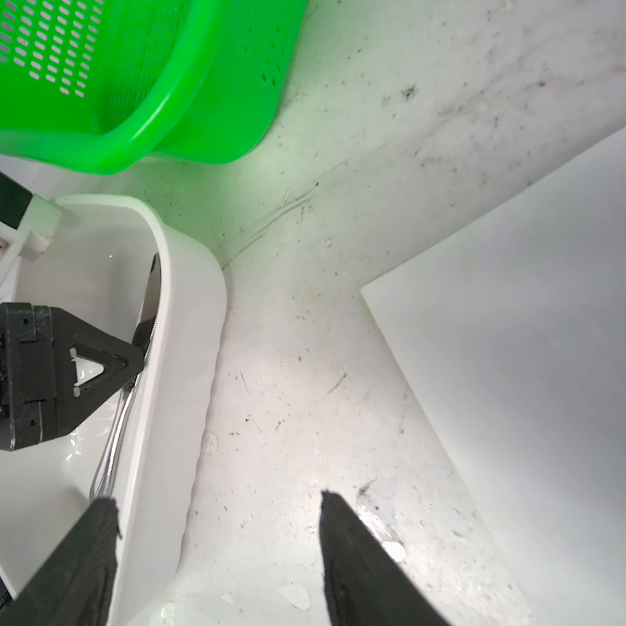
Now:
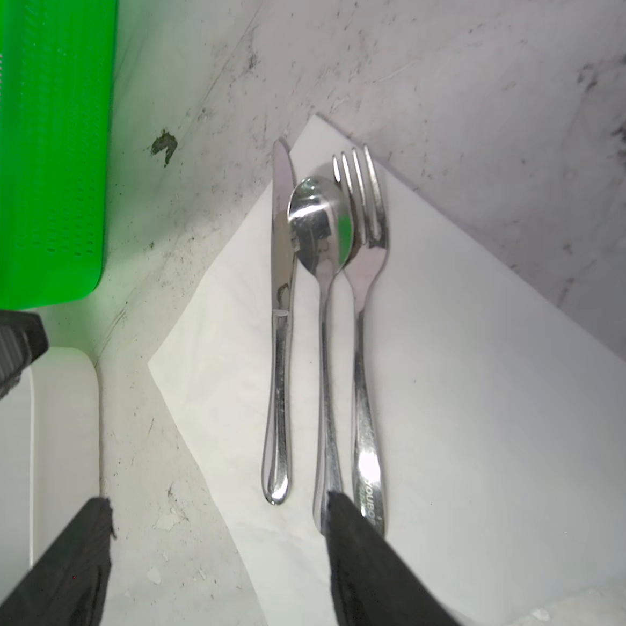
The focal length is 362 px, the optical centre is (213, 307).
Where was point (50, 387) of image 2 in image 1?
[188, 286]
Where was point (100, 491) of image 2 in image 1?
[196, 449]
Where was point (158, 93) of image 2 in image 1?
out of view
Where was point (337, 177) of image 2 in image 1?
out of view
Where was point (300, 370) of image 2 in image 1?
out of view
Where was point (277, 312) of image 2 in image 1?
out of view
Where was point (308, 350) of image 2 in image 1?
out of view
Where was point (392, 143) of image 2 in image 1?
out of view
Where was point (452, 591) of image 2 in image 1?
out of view
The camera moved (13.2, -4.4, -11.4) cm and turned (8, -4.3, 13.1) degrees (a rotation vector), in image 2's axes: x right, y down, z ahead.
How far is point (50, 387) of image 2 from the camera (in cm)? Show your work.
Same point in image 1: (188, 286)
Lens distortion: small
With the camera's turn undone = (188, 286) rotated by (-8, 4.3, -13.1) degrees = (217, 339)
Disparity in x = 217 - 50 = 167 px
Pixels from centre = 217 - 213 = 4 px
Depth = (focal length * move right - pixels from centre * move ahead) / disparity = (362 * 13.2 - 4 * (-11.4)) / 167 = (4778.4 - (-45.6)) / 167 = 4824 / 167 = 28.9 cm
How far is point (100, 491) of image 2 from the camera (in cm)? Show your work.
Same point in image 1: (196, 449)
Lens distortion: small, but non-square pixels can throw off triangulation
Depth by eye ~ 33.1 cm
